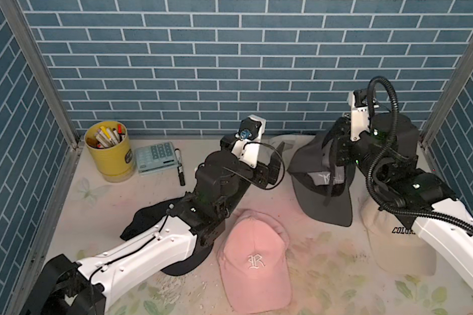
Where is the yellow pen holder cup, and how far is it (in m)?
(110, 150), 1.003 m
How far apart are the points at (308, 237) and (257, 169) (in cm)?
38.2
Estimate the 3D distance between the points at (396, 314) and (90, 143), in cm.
90.1
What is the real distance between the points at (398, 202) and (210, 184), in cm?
28.1
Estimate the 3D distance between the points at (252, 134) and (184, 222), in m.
0.19
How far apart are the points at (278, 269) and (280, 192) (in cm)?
25.3
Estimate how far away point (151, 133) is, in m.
1.27
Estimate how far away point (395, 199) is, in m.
0.55
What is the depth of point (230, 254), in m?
0.90
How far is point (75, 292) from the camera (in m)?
0.49
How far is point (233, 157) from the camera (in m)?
0.61
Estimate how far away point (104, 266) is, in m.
0.47
